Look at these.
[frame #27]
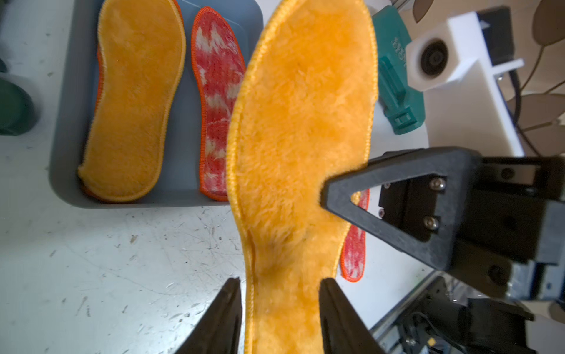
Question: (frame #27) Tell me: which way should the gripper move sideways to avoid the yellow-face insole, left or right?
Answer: Right.

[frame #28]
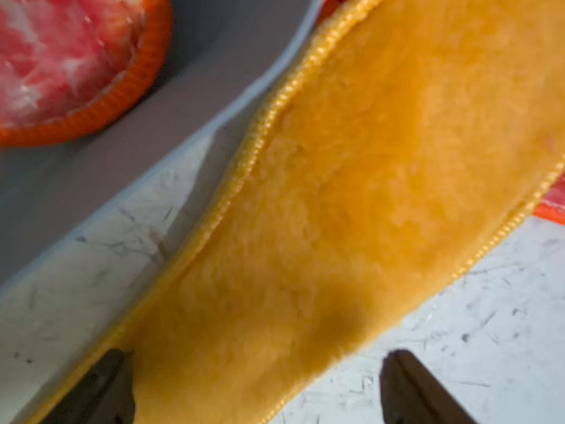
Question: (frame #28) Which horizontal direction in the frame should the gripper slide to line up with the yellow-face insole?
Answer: Right.

